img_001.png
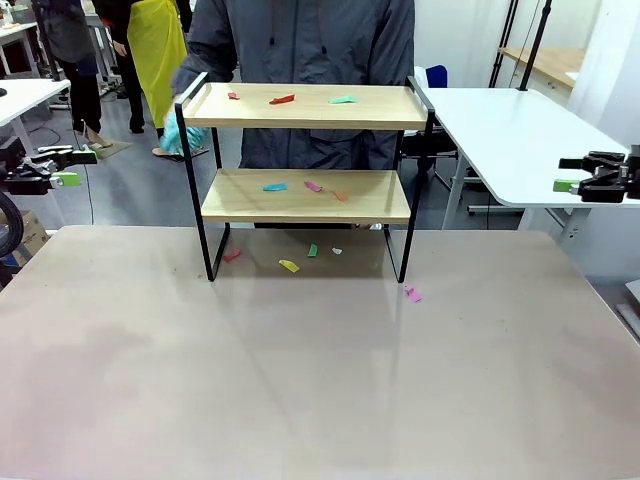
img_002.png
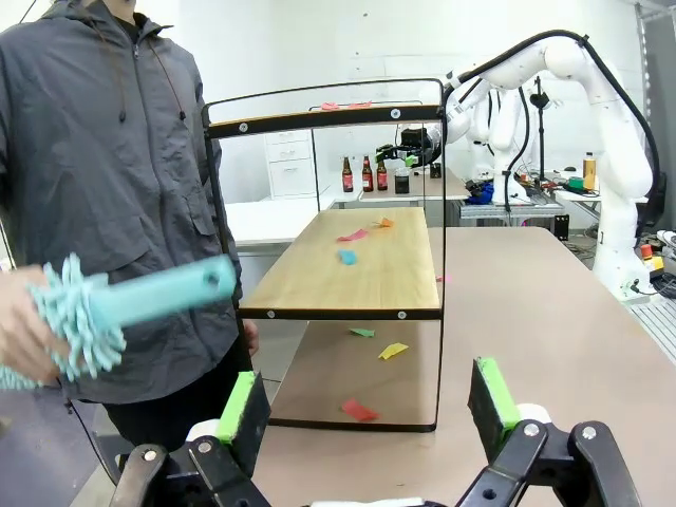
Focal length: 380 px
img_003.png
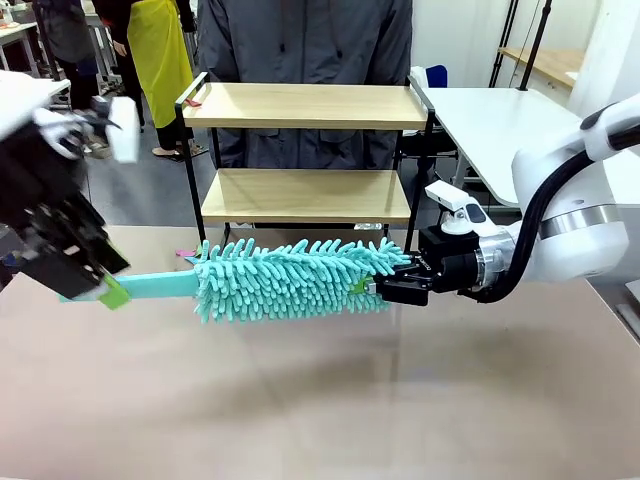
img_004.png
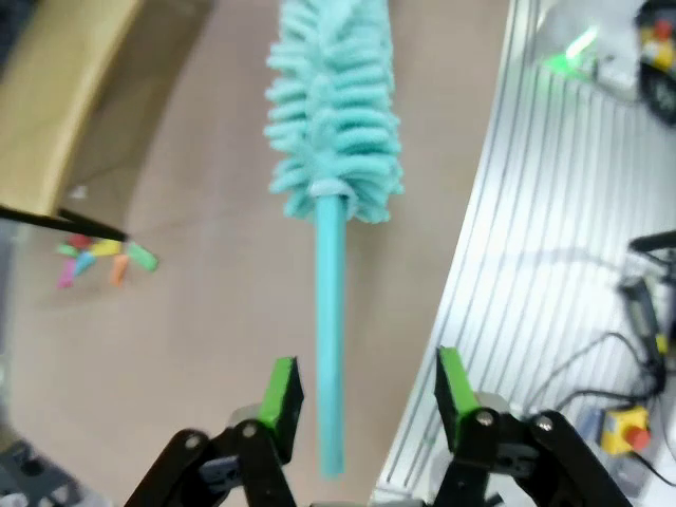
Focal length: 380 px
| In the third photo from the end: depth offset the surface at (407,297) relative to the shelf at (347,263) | -9 centimeters. |
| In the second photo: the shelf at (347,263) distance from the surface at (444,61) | 316 centimeters. |
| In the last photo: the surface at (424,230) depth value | 44 centimeters. |
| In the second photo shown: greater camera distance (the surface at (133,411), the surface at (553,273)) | The surface at (553,273). |
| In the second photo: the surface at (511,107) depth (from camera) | 188 centimeters. |
